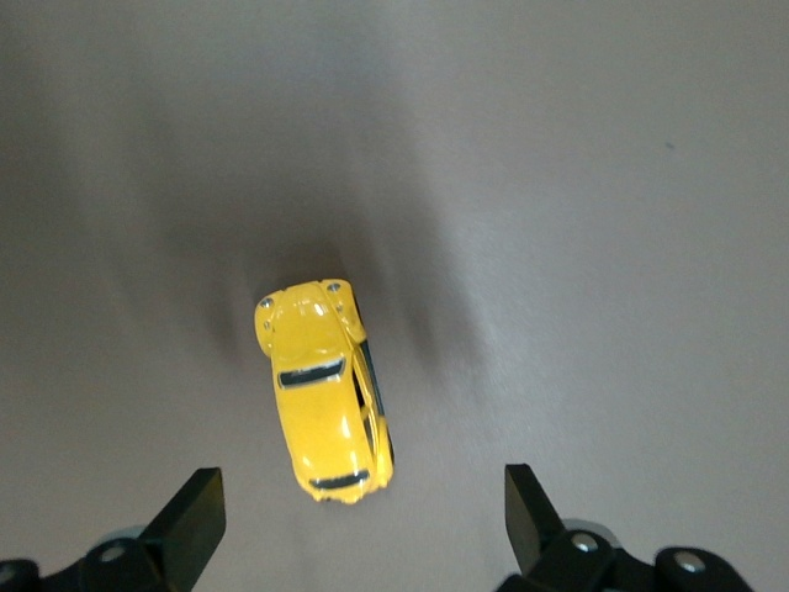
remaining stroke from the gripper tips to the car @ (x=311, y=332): 1.0 inches
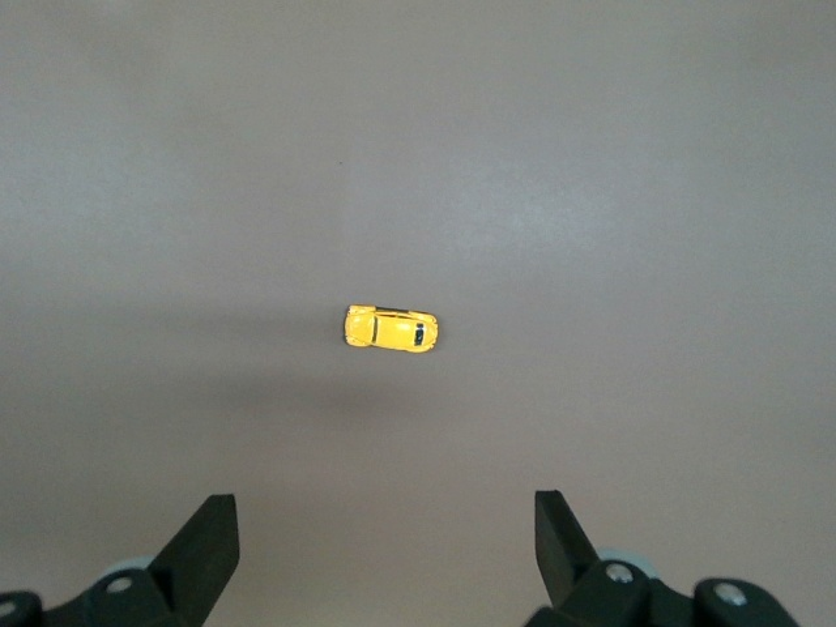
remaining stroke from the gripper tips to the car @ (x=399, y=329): 15.5 inches
